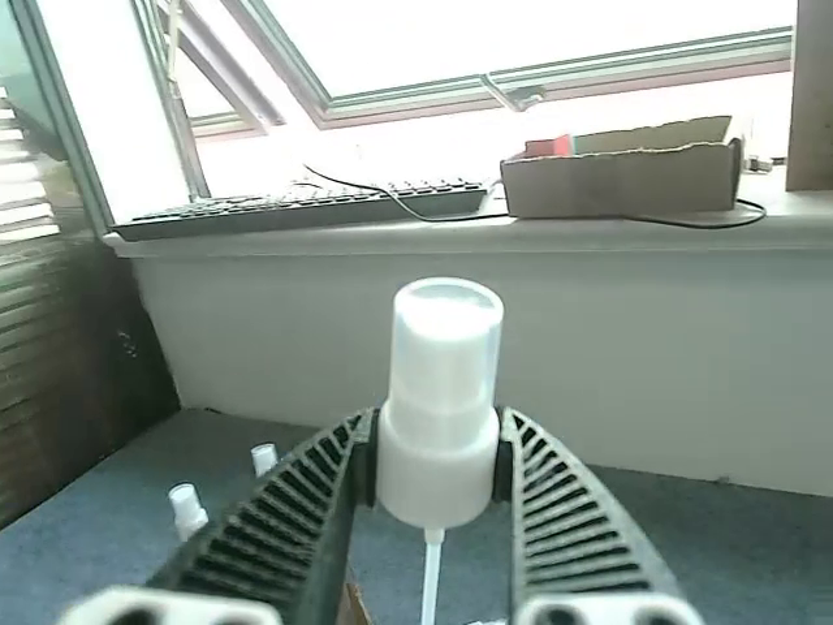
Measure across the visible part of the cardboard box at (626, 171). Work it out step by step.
True size ≈ 17.7 cm
Endpoints: (502, 182), (742, 161)
Size in the image = sqrt((742 - 502)^2 + (182 - 161)^2) = 241 px
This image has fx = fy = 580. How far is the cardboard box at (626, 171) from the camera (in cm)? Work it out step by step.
Depth = focal length * true size / size in the image = 580 * 17.7 / 241 = 42.6 cm
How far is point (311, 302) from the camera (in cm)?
67.6
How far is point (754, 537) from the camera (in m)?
0.484
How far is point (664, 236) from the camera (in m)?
0.443
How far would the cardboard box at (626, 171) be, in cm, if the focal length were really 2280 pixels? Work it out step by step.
Depth = focal length * true size / size in the image = 2280 * 17.7 / 241 = 167.5 cm
